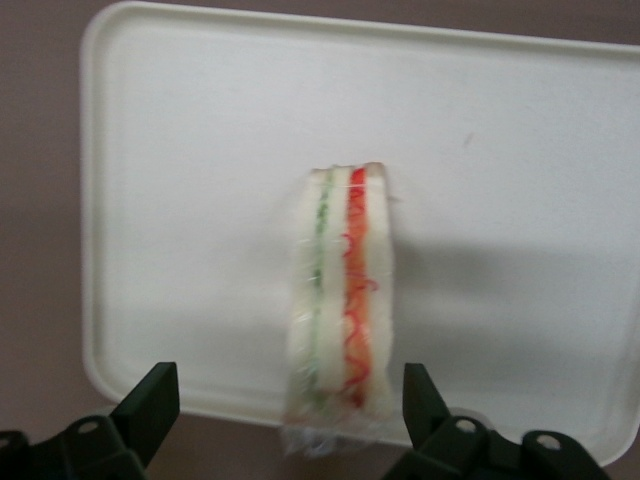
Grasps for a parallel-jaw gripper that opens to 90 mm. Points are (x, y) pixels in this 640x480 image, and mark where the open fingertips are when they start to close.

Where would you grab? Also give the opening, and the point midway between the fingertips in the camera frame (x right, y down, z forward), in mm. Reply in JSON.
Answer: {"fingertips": [[274, 294], [410, 303]], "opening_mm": 77, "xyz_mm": [11, 30, 220]}

